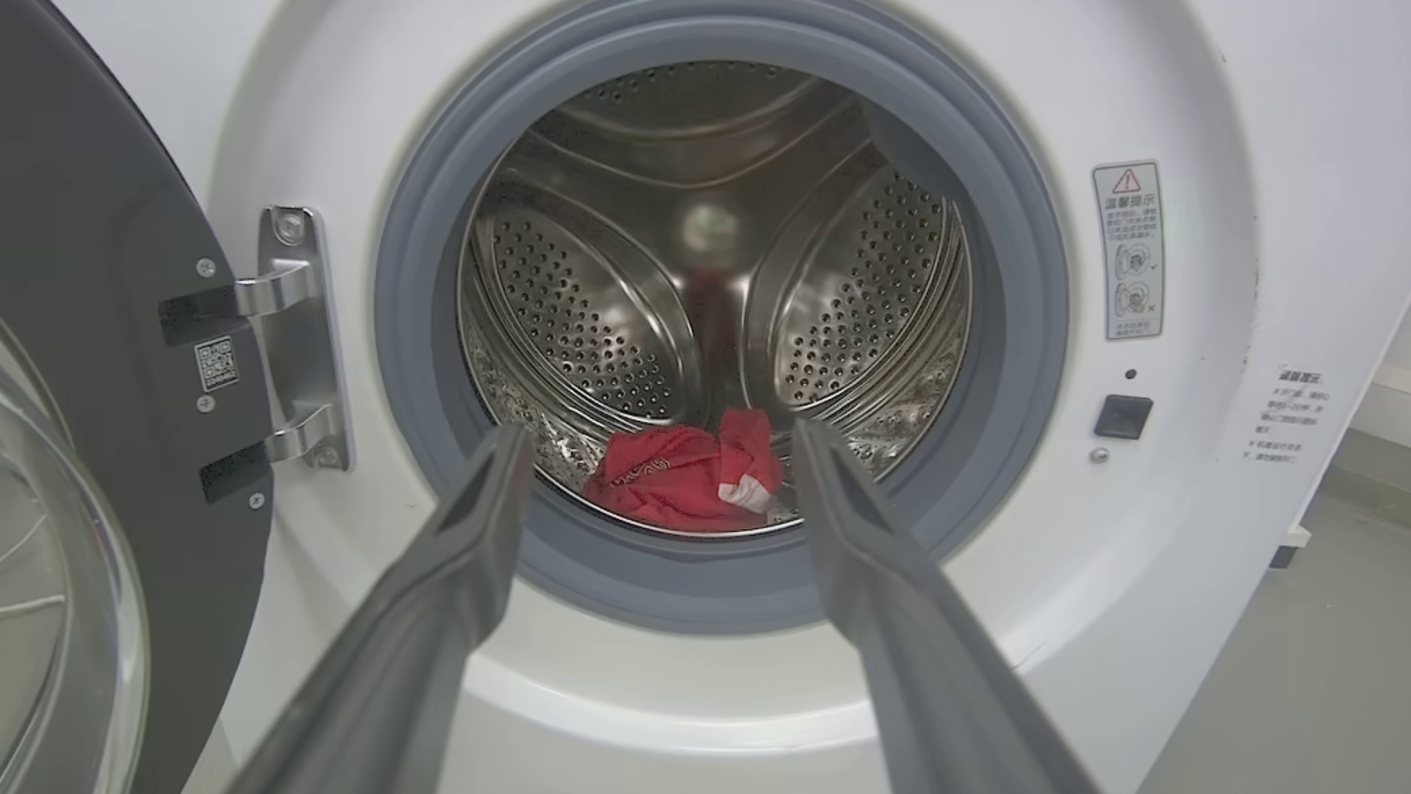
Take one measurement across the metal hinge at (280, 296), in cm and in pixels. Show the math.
Real size ≈ 12.5 cm
Edge pixels: (269, 208), (302, 457)
Size in pixels = √((302 - 269)² + (457 - 208)²) = 251 px
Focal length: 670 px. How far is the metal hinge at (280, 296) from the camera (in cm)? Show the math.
Depth = focal length × real size / size in pixels = 670 × 12.5 / 251 = 33.4 cm
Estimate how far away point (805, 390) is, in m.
0.776
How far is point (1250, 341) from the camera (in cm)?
29.4
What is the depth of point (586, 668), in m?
0.431
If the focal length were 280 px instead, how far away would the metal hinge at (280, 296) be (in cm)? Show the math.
Depth = focal length × real size / size in pixels = 280 × 12.5 / 251 = 13.9 cm
